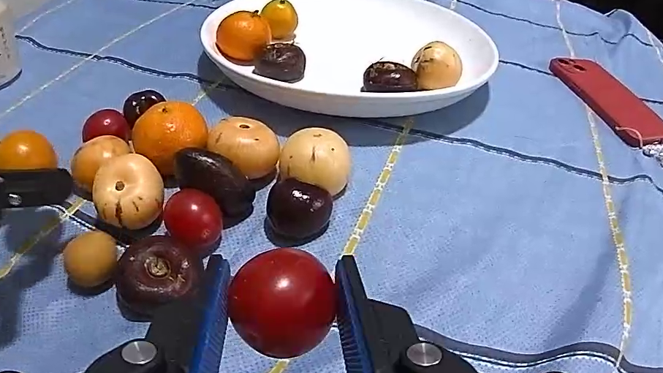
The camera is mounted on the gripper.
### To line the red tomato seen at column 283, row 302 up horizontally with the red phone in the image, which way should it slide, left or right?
Right.

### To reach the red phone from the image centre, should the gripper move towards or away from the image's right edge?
Towards.

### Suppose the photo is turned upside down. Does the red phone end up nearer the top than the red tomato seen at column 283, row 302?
No.

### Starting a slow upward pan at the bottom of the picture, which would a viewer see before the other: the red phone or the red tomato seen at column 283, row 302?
The red tomato.

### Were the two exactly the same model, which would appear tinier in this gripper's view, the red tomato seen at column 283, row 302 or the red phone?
The red phone.

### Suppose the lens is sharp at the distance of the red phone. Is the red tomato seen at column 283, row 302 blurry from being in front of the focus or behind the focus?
In front of the focus.

